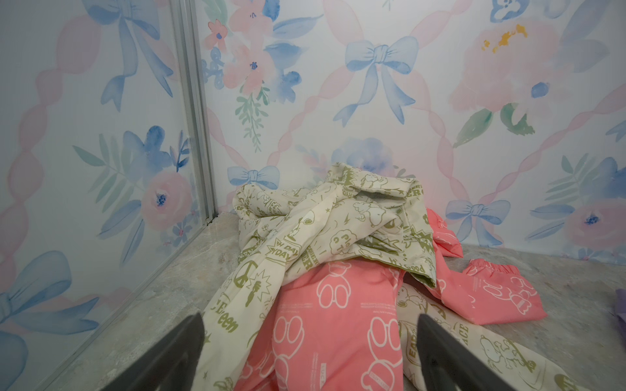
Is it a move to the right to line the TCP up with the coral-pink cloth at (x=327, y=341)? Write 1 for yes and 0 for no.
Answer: 1
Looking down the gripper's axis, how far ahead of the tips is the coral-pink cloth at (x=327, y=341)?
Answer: Estimated 76 millimetres.
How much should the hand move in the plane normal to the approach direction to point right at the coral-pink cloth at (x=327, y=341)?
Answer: Move the gripper 21 millimetres to the right and 129 millimetres down.
